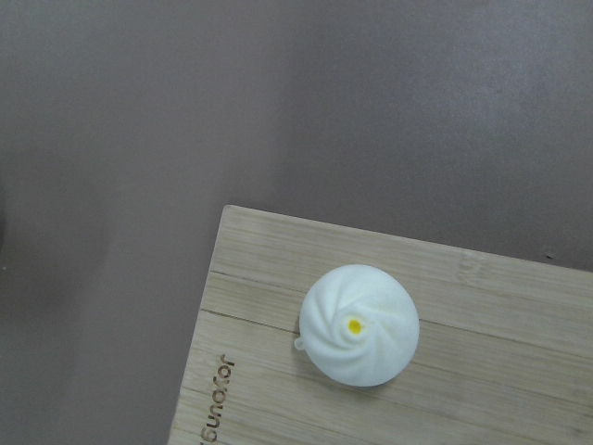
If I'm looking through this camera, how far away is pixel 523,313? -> 21.8cm
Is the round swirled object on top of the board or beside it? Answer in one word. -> On
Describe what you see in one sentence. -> A white, swirled, bun-shaped object with a yellow dot in its center sits on a light wooden board with lettering on it, against a plain grey surface.
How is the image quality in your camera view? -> Slightly soft and grainy, with dull lighting.
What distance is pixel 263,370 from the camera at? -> 23.7cm
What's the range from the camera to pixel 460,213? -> 24.9cm
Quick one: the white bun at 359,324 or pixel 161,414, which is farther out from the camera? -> pixel 161,414
